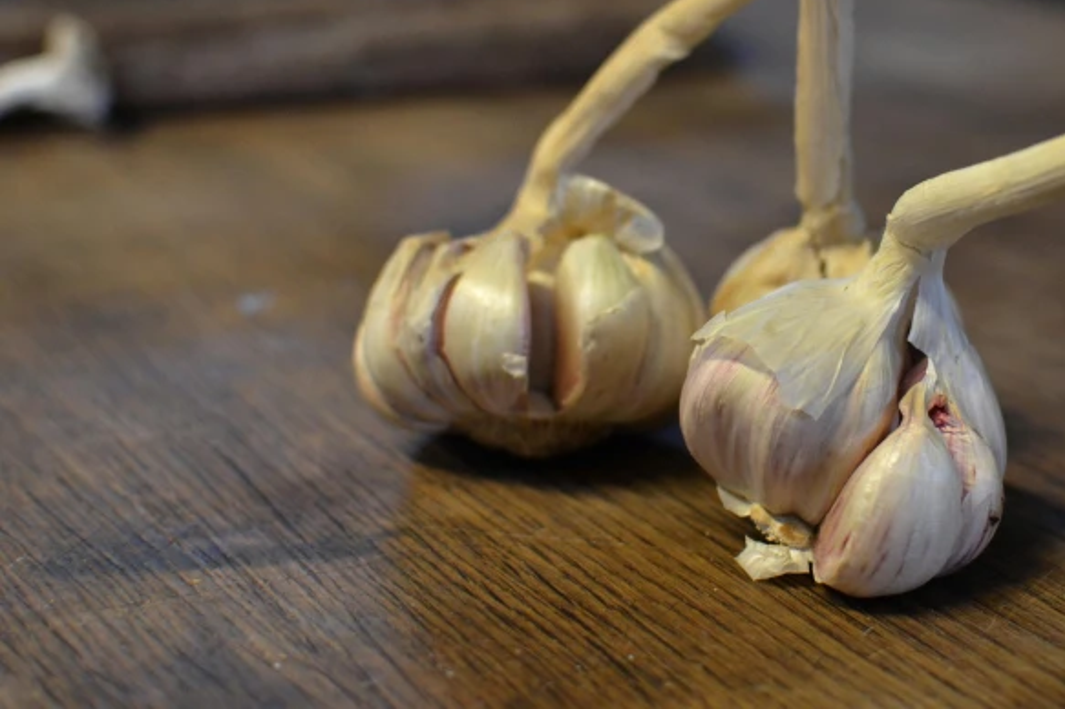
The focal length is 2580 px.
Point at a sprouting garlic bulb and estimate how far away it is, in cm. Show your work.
Pixel: (850, 430)
Opposite edges: (780, 291), (930, 576)
Size in pixels = √((930 - 780)² + (576 - 291)²) = 322 px
Physical size ≈ 4.9 cm
Depth = focal length × physical size / size in pixels = 2580 × 4.9 / 322 = 39.3 cm
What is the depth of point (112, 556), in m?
0.413
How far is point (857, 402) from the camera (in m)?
0.392
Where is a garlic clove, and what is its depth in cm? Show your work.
Pixel: (912, 501)
Opposite edges: (855, 594), (961, 419)
Size in pixels = √((961 - 855)² + (594 - 419)²) = 205 px
Physical size ≈ 3.1 cm
Depth = focal length × physical size / size in pixels = 2580 × 3.1 / 205 = 39.0 cm
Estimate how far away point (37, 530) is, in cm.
42.2
